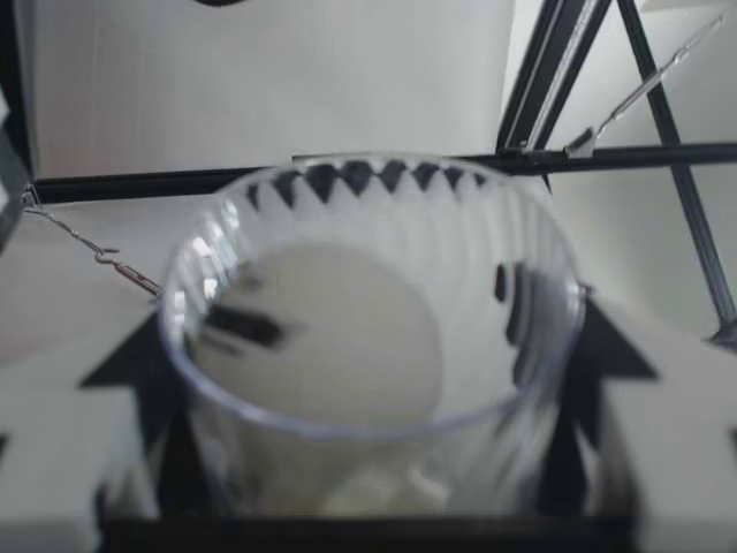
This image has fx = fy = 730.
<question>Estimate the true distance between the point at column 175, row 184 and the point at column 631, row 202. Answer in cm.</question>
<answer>About 62 cm</answer>
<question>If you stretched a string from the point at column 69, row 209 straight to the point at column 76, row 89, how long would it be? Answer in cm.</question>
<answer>About 13 cm</answer>
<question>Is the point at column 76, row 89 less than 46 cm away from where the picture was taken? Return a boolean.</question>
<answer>False</answer>
